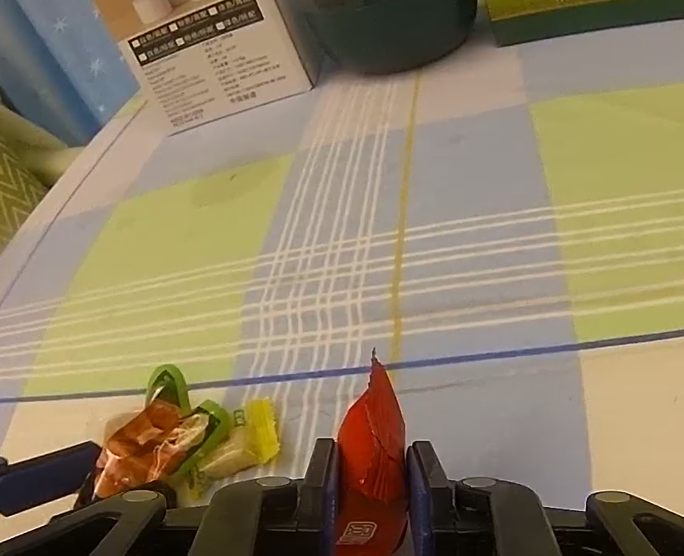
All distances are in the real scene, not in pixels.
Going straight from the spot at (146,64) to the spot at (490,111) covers 27cm.
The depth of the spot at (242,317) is 29cm.
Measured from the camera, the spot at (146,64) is 45cm away.
